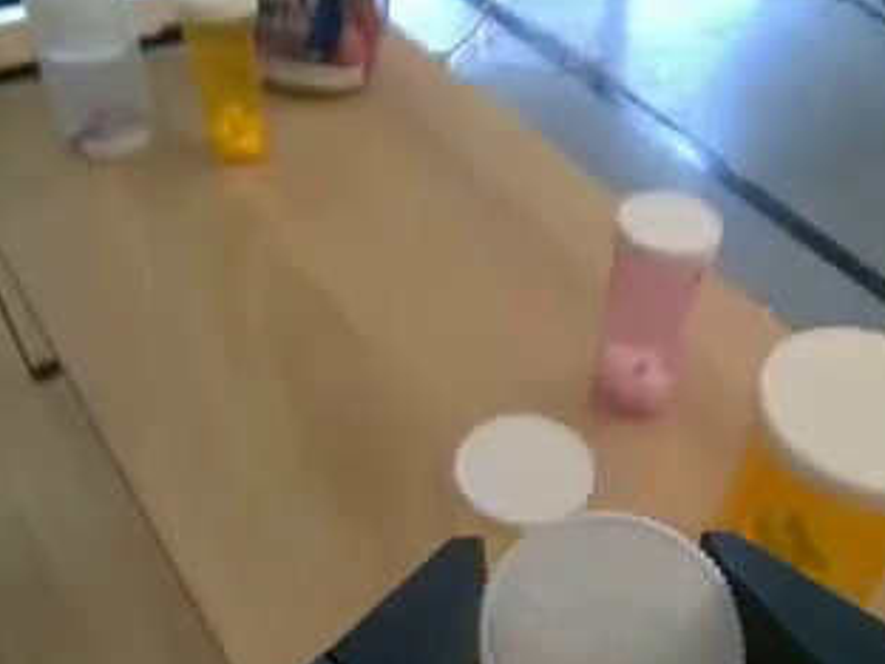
Prompt: If this image were rotated a full 360 degrees, on which side of the small yellow vial at <225, 69> would the wider amber bottle at <858, 472> be, right or left?
Response: Right

Prompt: Relative to the pink vial at <659, 302>, is steering to the right a move toward or away from it?
Response: Toward

Prompt: If a line-scan sensor read this frame column by column starting from the left edge, which would it capture first, the pink vial at <659, 302> or the small yellow vial at <225, 69>?
Response: The small yellow vial

Prompt: To push the wider amber bottle at <858, 472> off the farther of the photo's left and right edges, which side of it do I poke, left or right?
Response: Right

